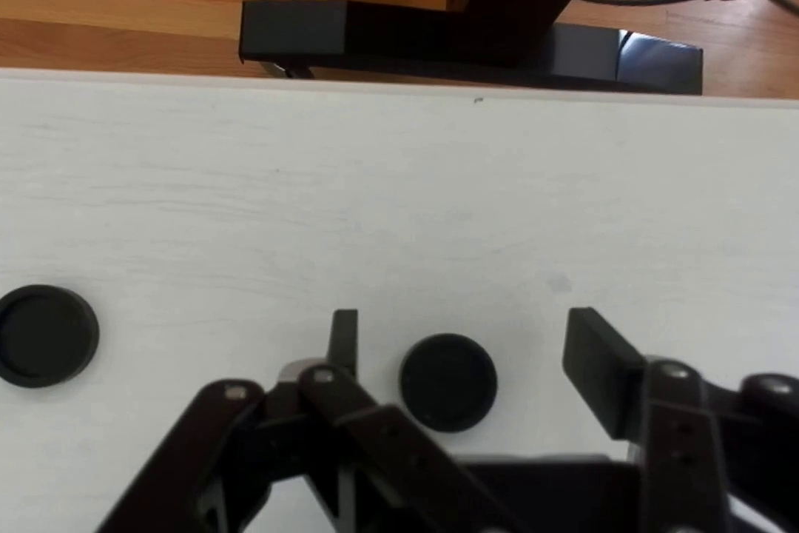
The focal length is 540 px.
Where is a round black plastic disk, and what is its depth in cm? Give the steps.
Position in the image: (39, 330)
Edges: (40, 285), (40, 386)
Apparent size = 386 − 285 = 101 px
True size ≈ 3.1 cm
Depth = focal length × true size / apparent size = 540 × 3.1 / 101 = 16.6 cm
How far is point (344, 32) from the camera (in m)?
0.694
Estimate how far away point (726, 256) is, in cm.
19.0
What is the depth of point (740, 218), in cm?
19.2
